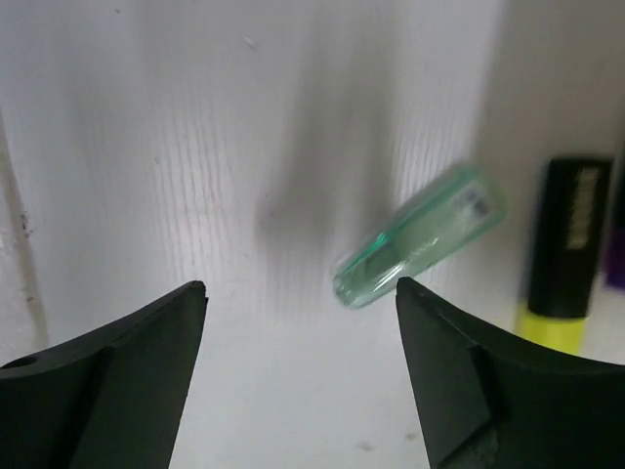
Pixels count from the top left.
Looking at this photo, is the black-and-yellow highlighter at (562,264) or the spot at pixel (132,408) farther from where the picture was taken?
Looks like the black-and-yellow highlighter at (562,264).
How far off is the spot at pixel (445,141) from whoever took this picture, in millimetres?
163 mm or so.
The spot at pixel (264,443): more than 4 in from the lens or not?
Yes
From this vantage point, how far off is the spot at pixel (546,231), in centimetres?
16.6 cm or so.
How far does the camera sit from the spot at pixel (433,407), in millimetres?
Roughly 105 mm.
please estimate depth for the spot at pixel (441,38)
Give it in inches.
The depth is 5.9 in.
